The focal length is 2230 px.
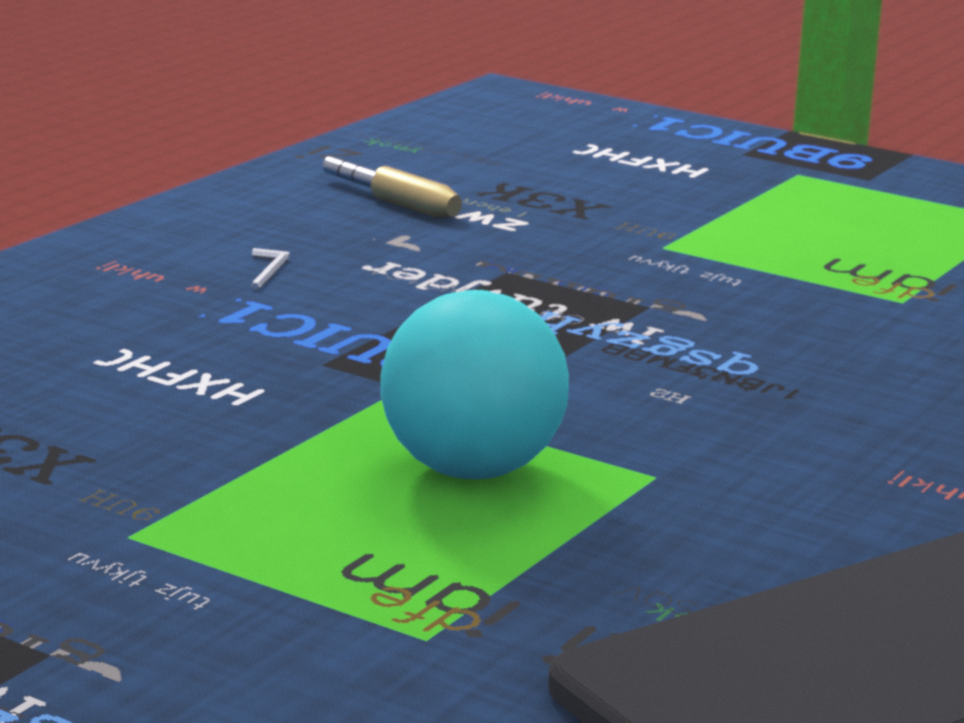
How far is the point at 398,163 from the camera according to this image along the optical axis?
2.828ft

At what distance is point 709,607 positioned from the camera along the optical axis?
0.51 metres

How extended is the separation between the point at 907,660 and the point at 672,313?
241 mm

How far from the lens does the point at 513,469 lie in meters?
0.58

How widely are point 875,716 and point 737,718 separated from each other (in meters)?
0.03

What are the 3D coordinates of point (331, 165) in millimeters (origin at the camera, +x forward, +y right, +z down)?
(830, -56, -73)

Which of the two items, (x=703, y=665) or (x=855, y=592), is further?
(x=855, y=592)

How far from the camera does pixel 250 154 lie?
12.358 feet

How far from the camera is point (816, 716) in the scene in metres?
0.47

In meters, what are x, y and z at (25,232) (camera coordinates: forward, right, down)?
(3.354, -0.685, -0.194)

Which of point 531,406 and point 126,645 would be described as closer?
point 126,645

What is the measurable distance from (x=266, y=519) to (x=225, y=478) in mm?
27

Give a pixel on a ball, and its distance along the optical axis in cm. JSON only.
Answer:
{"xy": [474, 384], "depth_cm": 56.5}

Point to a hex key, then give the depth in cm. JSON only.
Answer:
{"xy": [272, 267], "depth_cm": 73.7}

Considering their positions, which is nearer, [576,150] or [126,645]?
[126,645]

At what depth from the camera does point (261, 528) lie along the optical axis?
56.3 cm

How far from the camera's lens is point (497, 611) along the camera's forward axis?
52.6cm

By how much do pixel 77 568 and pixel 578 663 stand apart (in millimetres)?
130

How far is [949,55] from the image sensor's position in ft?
15.08
